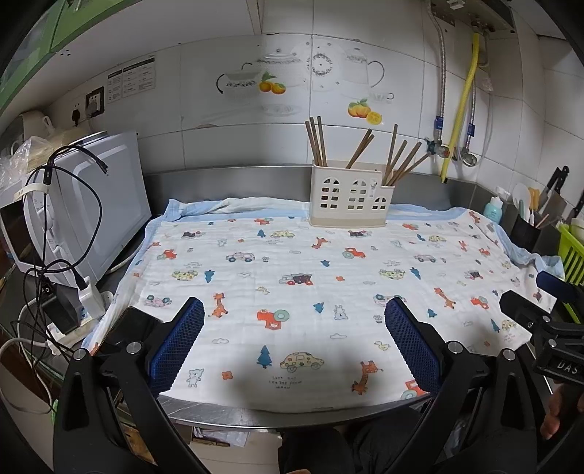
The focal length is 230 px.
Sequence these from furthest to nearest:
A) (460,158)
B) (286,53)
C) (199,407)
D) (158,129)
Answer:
(460,158), (158,129), (286,53), (199,407)

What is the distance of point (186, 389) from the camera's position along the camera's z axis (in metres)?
0.19

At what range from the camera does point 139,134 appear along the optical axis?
47.2cm

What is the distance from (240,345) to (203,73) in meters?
0.59

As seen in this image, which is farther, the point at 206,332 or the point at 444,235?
the point at 444,235

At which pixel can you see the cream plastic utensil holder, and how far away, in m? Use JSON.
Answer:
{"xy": [350, 199], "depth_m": 0.486}

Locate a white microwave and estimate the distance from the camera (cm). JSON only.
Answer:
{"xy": [118, 197], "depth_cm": 37.3}

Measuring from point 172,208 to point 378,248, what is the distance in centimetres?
52.6

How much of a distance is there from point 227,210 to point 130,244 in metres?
0.27

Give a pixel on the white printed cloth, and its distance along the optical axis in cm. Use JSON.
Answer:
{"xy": [292, 292], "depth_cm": 34.5}

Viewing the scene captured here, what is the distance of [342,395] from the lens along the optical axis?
202mm

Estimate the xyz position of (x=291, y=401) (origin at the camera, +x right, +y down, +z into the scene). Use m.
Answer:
(-0.003, 0.181, 0.197)

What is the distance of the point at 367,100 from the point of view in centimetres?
49.4

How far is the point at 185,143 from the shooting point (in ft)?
1.68

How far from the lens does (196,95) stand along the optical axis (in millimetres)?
448

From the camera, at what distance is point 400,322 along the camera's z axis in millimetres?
92

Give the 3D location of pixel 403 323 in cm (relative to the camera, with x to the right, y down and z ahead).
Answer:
(5.0, 4.0, 8.9)

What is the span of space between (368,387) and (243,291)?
23.0 cm

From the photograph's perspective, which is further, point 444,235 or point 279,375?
point 444,235

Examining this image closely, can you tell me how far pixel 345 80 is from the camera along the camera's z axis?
464 mm
